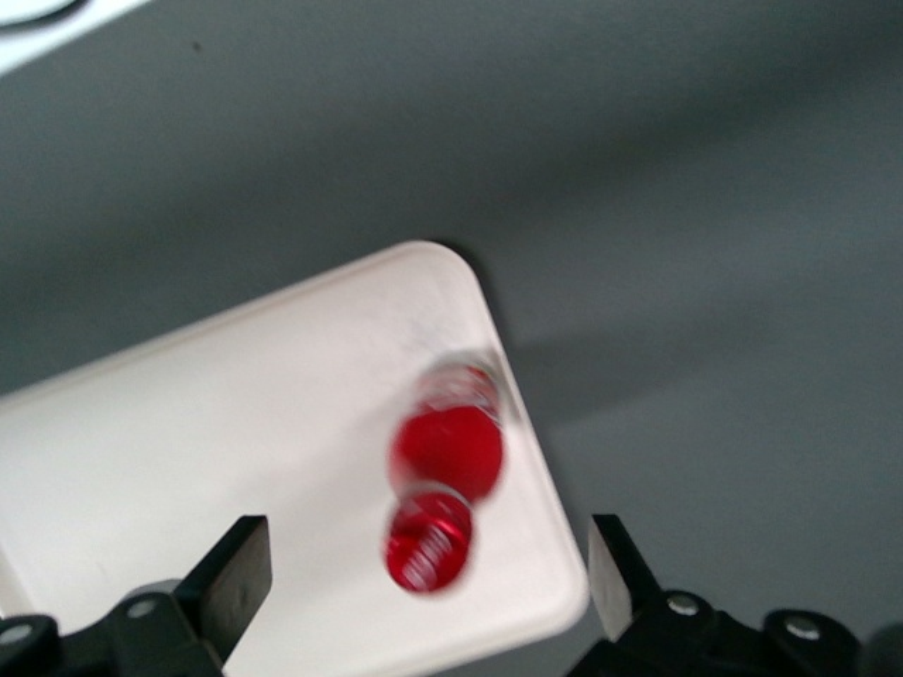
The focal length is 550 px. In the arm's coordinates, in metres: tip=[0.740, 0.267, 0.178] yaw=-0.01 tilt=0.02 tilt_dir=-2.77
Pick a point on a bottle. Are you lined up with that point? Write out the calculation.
Bottle: pixel (446, 443)
Going straight down, the gripper lands at: (437, 451)
Offset right in the image ≈ 0.004 m
Offset up in the image ≈ 0.001 m
Image right, in the arm's axes = (cos(yaw), sin(yaw)) = (cos(-0.01), sin(-0.01)) = (1.000, -0.010)
Image up, in the arm's axes = (-sin(yaw), cos(yaw)) = (0.010, 1.000)
Move = offset right * image right + offset up * image up = 0.004 * (1.000, -0.010) + 0.001 * (0.010, 1.000) = (0.004, 0.001) m
New position = tip + move = (0.740, 0.267) + (0.004, 0.001) = (0.744, 0.268) m
Distance to move = sqrt(0.004^2 + 0.001^2) = 0.004 m
Lined up (within 0.02 m)? 0.004 < 0.02, so yes
